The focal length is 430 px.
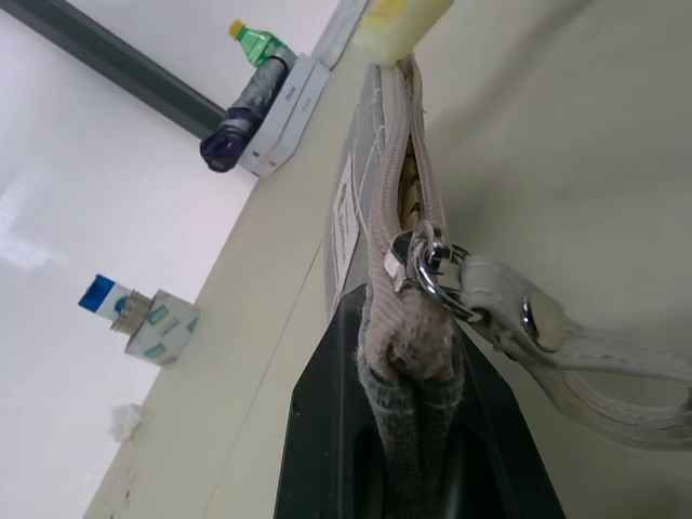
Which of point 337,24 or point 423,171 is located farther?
point 337,24

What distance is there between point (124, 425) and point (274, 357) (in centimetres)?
36.2

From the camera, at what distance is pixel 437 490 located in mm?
61

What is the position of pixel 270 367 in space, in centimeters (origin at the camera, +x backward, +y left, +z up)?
(-29.4, 5.1, -7.3)

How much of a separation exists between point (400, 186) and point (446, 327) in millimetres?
40

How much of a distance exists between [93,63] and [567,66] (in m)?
0.94

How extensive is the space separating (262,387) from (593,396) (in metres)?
0.25

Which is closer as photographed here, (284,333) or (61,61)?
(284,333)

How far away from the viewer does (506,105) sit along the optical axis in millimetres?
205

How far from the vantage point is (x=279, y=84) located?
64.5 centimetres

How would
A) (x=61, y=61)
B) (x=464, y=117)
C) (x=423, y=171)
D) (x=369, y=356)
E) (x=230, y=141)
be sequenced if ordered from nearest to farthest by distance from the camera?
(x=369, y=356) → (x=423, y=171) → (x=464, y=117) → (x=230, y=141) → (x=61, y=61)

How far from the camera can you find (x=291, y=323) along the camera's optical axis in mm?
300

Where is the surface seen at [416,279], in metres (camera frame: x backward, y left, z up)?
(-0.063, -0.011, -0.003)

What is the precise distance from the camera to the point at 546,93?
0.18m

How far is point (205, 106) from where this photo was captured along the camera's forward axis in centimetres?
93.7

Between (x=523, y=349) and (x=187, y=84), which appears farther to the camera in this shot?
(x=187, y=84)

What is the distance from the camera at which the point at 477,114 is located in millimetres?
225

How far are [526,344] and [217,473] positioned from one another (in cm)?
27.0

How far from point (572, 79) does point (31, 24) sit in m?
0.97

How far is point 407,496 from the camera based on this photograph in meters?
0.06

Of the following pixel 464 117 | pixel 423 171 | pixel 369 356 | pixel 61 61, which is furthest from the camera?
pixel 61 61

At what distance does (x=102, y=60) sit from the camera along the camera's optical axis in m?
0.83

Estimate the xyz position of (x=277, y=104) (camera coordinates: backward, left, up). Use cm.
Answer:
(-59.7, 9.5, 21.9)
